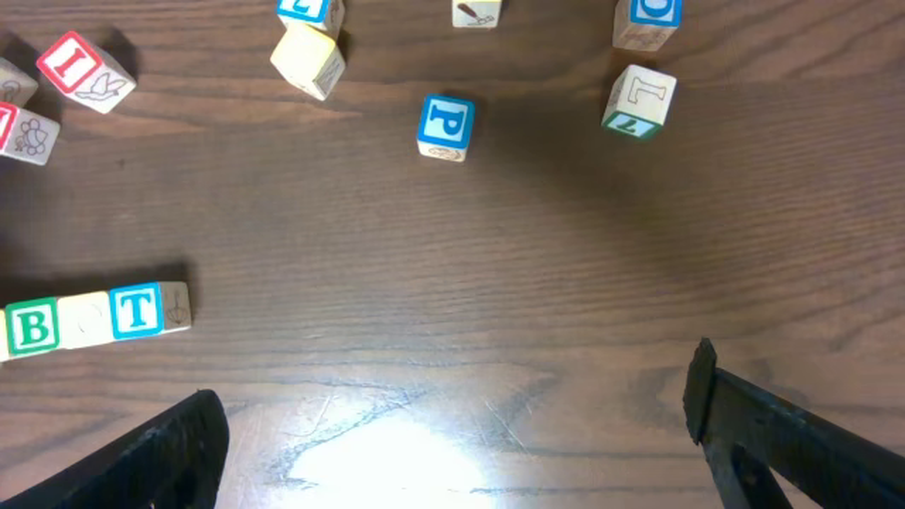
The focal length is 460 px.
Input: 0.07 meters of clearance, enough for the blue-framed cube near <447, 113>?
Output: Yes
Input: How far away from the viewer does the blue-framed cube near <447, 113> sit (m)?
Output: 0.273 meters
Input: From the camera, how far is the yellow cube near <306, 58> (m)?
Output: 0.275 meters
